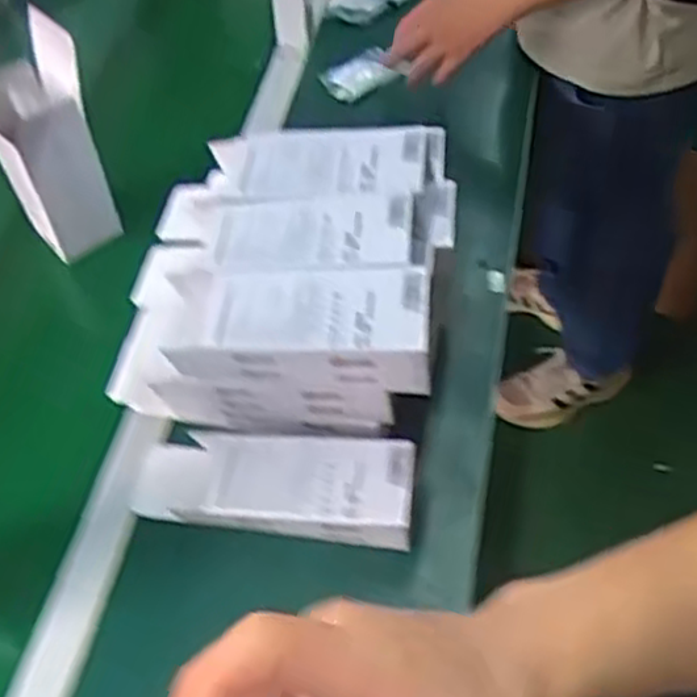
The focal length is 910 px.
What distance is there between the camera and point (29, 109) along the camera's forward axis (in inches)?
32.18

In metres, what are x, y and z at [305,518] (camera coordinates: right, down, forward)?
(-0.033, 0.133, 0.714)

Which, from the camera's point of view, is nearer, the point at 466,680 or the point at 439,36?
the point at 466,680

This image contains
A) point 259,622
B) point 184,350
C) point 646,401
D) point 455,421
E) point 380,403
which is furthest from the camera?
point 646,401

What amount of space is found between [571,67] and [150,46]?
2.527 ft

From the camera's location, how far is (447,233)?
2.535 feet

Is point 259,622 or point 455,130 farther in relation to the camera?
point 455,130

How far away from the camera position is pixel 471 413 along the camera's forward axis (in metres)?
0.841

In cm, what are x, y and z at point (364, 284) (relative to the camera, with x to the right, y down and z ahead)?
(1.2, -4.6, 65.1)

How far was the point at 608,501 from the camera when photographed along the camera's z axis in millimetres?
1744

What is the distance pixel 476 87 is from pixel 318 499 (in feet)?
2.431

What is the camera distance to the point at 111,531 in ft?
2.680

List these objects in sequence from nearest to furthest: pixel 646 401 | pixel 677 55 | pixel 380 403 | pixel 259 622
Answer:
pixel 259 622 < pixel 380 403 < pixel 677 55 < pixel 646 401

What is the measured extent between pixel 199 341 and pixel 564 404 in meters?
1.105

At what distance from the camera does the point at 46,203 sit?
0.880 metres

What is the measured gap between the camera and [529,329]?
1.756 metres

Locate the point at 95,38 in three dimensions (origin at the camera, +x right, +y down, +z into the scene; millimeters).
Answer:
(-424, -519, 1526)

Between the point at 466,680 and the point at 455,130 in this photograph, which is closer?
the point at 466,680

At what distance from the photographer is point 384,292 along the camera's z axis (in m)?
0.647

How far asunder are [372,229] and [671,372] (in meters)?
1.076

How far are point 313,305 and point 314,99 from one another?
0.483 m

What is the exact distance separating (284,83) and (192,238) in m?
0.391

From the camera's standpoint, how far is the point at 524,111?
4.189 ft
